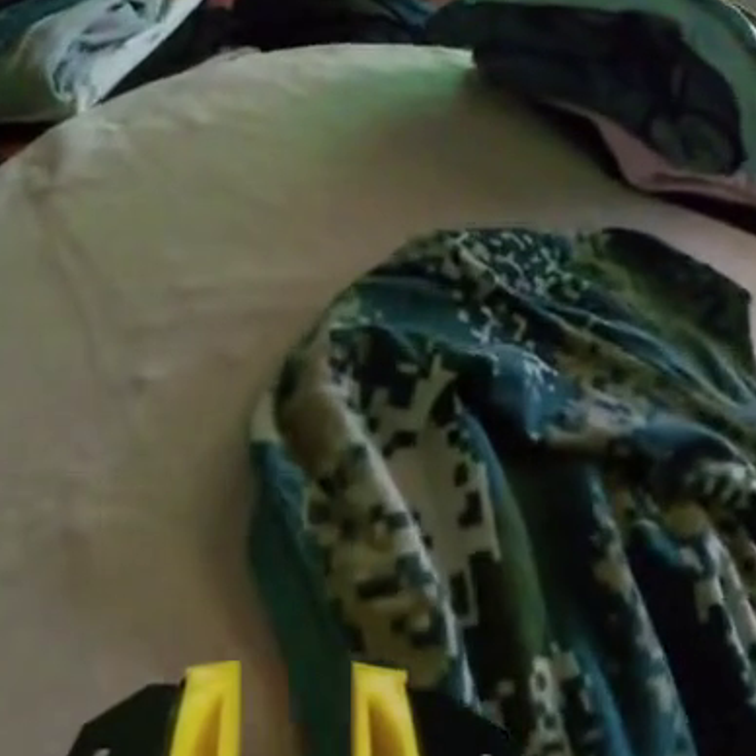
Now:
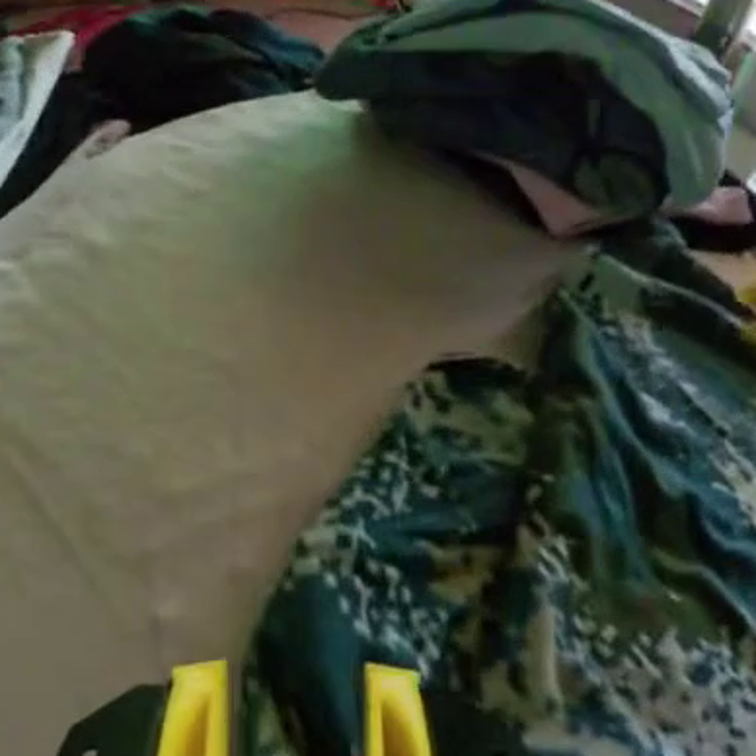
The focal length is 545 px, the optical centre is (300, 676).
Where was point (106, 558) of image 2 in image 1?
[111, 327]
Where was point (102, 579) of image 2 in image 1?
[101, 341]
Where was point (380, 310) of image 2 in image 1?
[433, 198]
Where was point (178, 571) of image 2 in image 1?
[170, 344]
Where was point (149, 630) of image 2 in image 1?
[131, 386]
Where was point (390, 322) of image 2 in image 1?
[439, 208]
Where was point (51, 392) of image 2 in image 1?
[115, 212]
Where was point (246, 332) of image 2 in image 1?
[301, 192]
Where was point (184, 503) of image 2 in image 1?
[196, 297]
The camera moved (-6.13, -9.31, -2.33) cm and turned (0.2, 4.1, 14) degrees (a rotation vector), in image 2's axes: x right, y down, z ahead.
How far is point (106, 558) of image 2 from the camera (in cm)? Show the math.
Match in image 1: (111, 327)
Lens distortion: too large to triangulate
Estimated depth ~ 25.9 cm
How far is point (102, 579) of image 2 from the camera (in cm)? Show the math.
Match in image 1: (101, 341)
Lens distortion: too large to triangulate
Estimated depth ~ 25.7 cm
